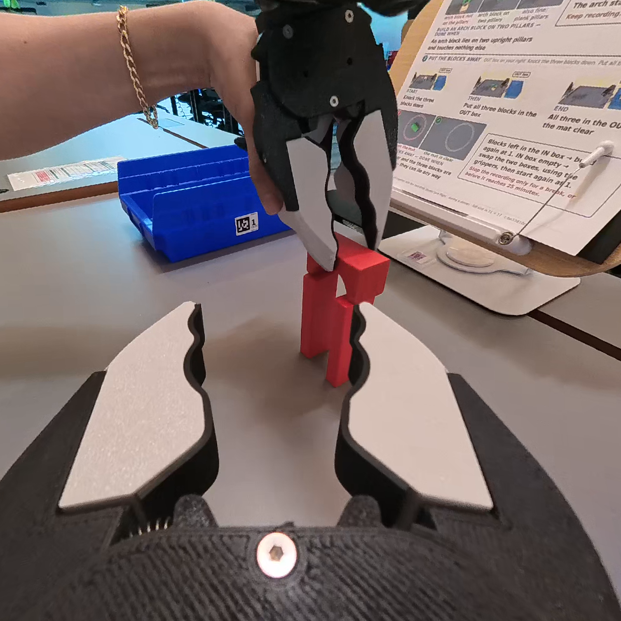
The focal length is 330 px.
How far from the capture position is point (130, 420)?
0.071 m

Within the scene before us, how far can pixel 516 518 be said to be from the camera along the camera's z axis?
61 millimetres

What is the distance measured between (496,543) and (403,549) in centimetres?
1.8

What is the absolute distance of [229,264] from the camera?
477mm

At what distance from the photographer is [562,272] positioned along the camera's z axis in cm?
30.9

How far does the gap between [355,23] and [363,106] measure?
4.1 cm

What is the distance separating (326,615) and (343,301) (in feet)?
0.721

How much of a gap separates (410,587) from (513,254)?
13.52 inches

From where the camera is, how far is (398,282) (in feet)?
1.499

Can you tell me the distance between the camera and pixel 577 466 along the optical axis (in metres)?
0.259

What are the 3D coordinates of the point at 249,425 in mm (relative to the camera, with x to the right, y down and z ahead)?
(-53, 96, 264)

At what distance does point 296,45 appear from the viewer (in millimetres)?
186

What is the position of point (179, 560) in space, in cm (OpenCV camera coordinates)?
(-2.0, 3.7, 4.5)

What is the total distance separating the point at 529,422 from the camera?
288 mm

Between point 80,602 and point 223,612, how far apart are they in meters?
0.019

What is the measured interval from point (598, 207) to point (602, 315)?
180 mm

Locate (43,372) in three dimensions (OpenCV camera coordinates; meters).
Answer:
(-0.263, 0.062, 0.293)

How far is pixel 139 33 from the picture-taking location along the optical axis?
0.219 meters
